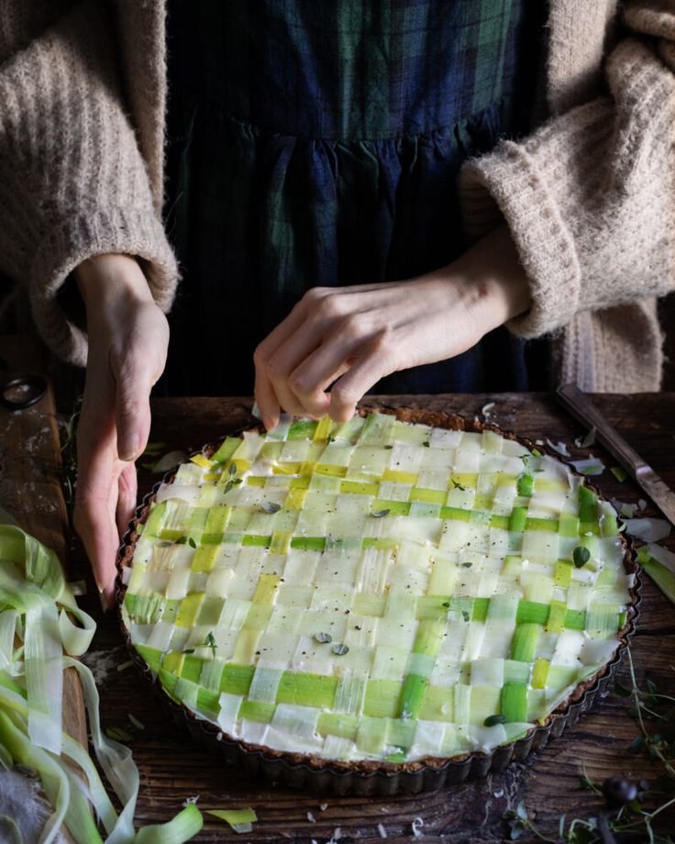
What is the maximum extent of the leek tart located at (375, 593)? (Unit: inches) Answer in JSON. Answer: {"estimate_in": 11.0}
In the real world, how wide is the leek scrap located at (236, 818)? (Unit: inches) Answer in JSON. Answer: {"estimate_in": 0.4}
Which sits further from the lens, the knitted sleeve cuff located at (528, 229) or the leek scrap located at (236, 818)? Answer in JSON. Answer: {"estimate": "knitted sleeve cuff"}
